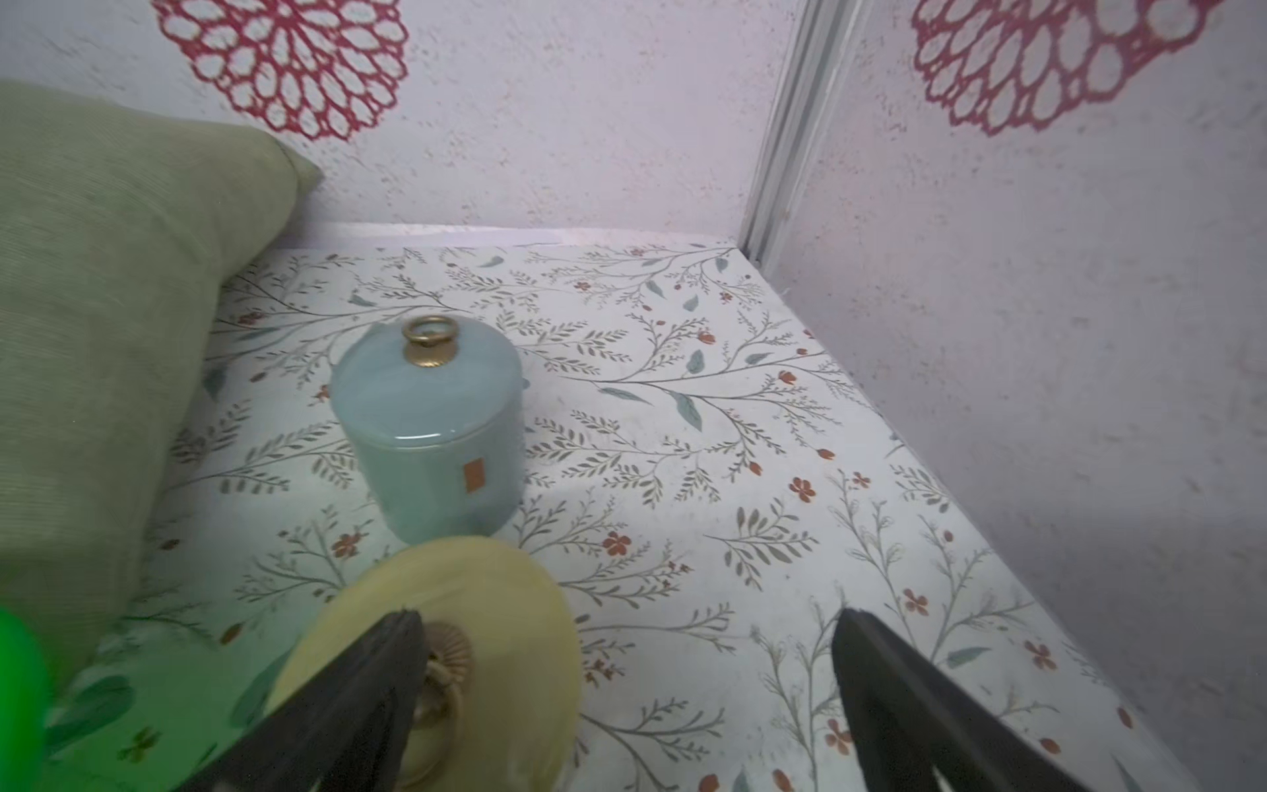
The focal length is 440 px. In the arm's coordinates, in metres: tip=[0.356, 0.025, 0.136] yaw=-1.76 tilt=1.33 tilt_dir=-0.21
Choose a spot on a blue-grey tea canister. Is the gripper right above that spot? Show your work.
Blue-grey tea canister: at (429, 426)
Where the gripper would land: (601, 778)
Gap right in the picture: about -0.080 m
Gap up in the picture: about 0.089 m
Picture right, in the arm's axes = (cos(yaw), sin(yaw)) = (cos(-1.76), sin(-1.76)) = (-0.188, -0.982)
Picture up, in the arm's axes = (-sin(yaw), cos(yaw)) = (0.982, -0.188)
Move = gap right * picture right + gap up * picture up = -0.080 * (-0.188, -0.982) + 0.089 * (0.982, -0.188) = (0.102, 0.062) m
Target = tip + move = (0.356, 0.025) + (0.102, 0.062) = (0.458, 0.087) m
Length of the move = sqrt(0.102^2 + 0.062^2) = 0.119 m
Lined up (within 0.02 m)? 0.119 >= 0.02, so no
